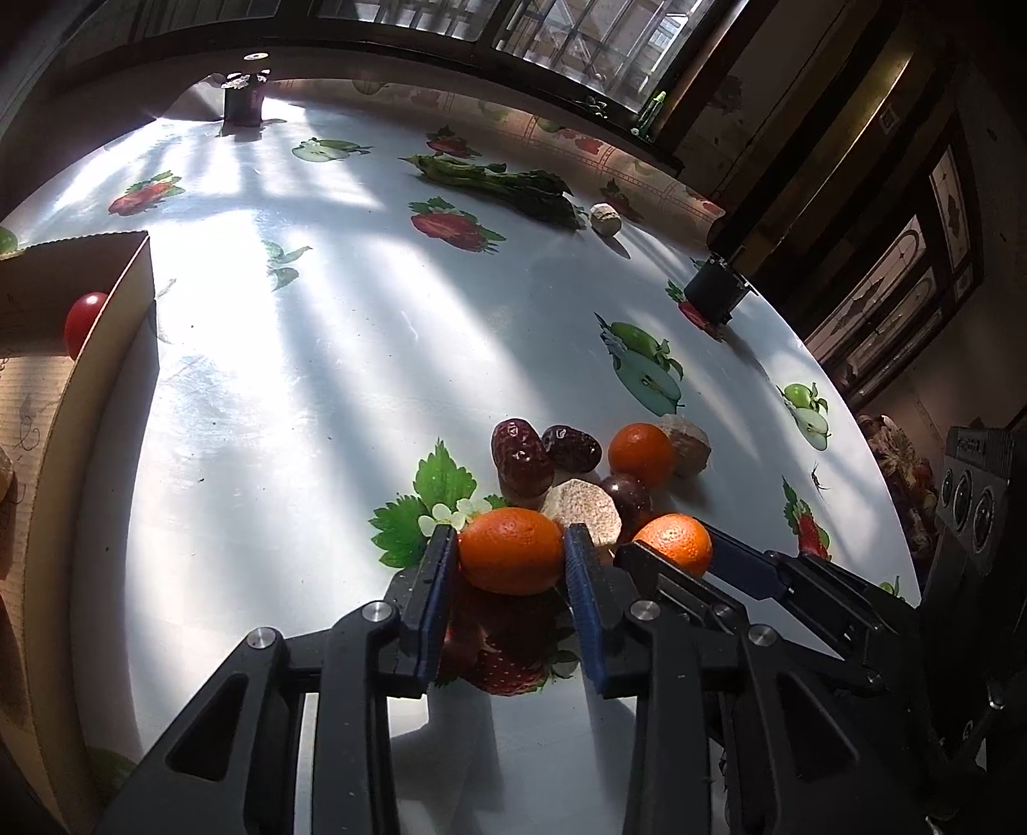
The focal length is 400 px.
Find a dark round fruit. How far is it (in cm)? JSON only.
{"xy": [572, 448], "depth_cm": 16.0}
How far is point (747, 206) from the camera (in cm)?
107.1
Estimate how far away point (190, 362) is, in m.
0.123
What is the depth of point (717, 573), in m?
0.149
